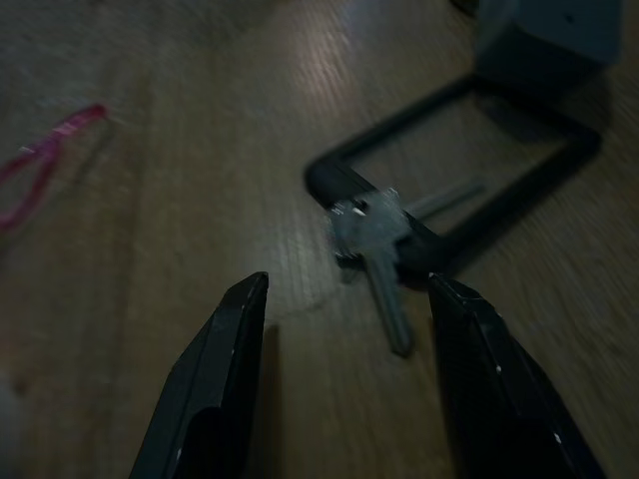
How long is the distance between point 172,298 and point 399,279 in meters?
0.075

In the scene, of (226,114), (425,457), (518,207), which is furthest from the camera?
(226,114)

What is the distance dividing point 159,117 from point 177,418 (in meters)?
0.165

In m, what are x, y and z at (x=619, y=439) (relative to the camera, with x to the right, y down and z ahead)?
(0.075, 0.051, 0.100)

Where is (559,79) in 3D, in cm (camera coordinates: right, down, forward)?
(9.6, -6.4, 16.0)

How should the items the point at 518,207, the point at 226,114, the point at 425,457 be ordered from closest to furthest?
the point at 425,457, the point at 518,207, the point at 226,114

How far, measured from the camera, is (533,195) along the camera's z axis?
14.6cm

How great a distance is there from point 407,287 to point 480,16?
0.137m

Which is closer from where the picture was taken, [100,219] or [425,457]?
[425,457]

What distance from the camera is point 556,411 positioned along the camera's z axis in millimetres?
68

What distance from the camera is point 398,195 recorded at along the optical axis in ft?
0.491

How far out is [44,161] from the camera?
180 millimetres

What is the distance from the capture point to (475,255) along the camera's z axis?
0.133m

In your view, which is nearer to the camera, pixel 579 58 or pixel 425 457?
pixel 425 457

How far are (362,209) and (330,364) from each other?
5.5cm

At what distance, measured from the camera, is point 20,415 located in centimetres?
11.4

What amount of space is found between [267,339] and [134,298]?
0.050m

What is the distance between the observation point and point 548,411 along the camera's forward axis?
67 mm

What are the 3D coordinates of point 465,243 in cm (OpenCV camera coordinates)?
(4.8, 0.2, 13.3)

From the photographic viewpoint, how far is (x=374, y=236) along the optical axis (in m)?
0.134

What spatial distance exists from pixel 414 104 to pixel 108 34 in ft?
0.649

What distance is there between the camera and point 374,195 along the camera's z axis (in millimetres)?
146
